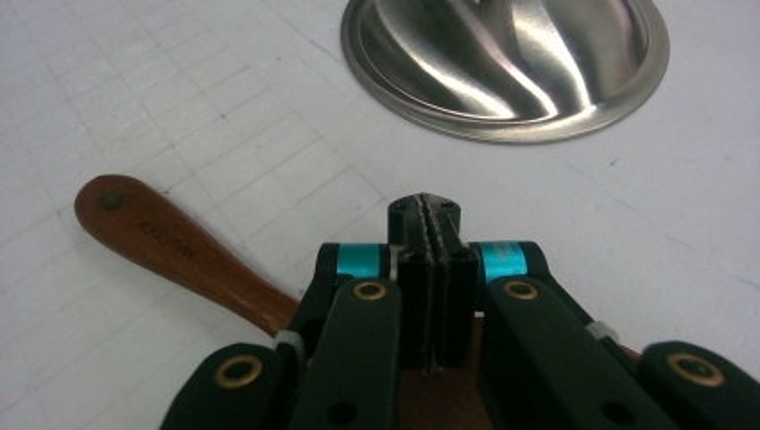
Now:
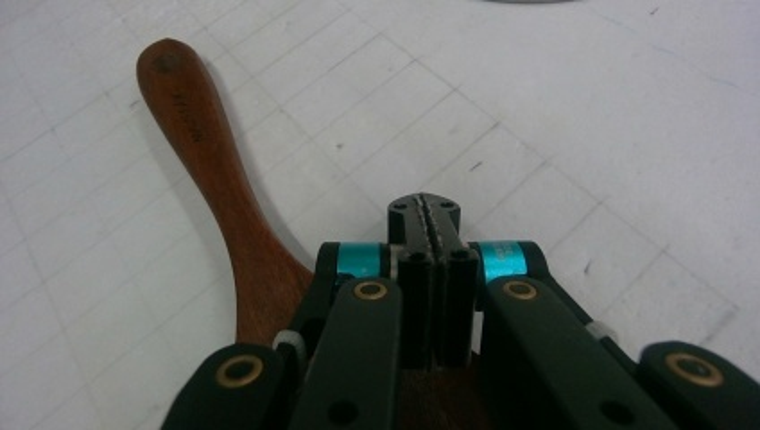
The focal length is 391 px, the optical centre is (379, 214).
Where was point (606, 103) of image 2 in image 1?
[571, 258]
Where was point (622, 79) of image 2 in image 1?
[586, 233]
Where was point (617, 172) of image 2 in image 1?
hidden
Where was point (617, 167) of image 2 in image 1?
hidden
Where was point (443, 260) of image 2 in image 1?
on the gripper
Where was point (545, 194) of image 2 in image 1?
hidden
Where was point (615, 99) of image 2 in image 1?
[580, 255]
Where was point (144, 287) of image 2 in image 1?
out of view
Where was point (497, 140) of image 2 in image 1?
hidden
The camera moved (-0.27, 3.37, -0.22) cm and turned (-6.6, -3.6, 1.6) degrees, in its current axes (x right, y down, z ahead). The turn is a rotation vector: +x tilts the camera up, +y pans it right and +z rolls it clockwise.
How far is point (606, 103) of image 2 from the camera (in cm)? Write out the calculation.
Match in image 1: (571, 258)
Lens distortion: small
Corrected for the turn = (571, 258) rotated by (6.6, 3.6, -1.6) degrees = (602, 208)
Parallax in y = 208 - 103 = 105 px
Pixels from centre = 208 - 214 = -6 px
Depth = (focal length * move down - pixels from centre * move ahead) / parallax = (391 * 3.37 - (-6) * (-0.22)) / 105 = (1317.67 - 1.32) / 105 = 1316.35 / 105 = 12.5 cm
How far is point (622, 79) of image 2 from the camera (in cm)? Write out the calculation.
Match in image 1: (586, 233)
Lens distortion: small
Corrected for the turn = (586, 233) rotated by (6.6, 3.6, -1.6) degrees = (619, 181)
Parallax in y = 181 - 79 = 102 px
Pixels from centre = 181 - 214 = -33 px
Depth = (focal length * move down - pixels from centre * move ahead) / parallax = (391 * 3.37 - (-33) * (-0.22)) / 102 = (1317.67 - 7.26) / 102 = 1310.41 / 102 = 12.8 cm
